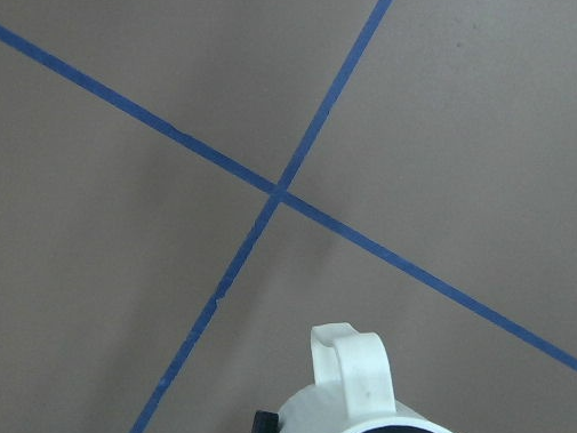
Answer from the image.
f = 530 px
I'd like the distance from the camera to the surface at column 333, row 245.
Maybe 45.2 centimeters.
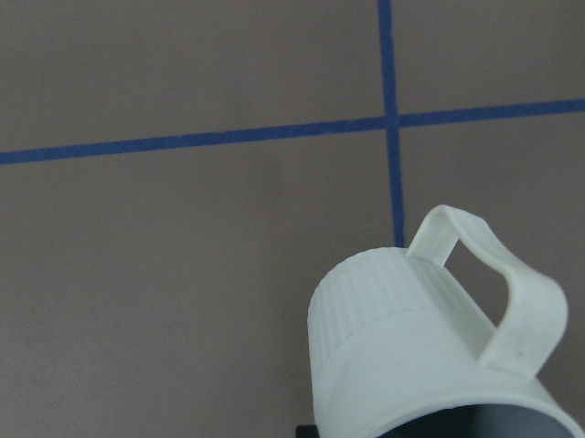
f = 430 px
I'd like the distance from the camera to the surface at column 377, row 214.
Maybe 34.0 centimeters.
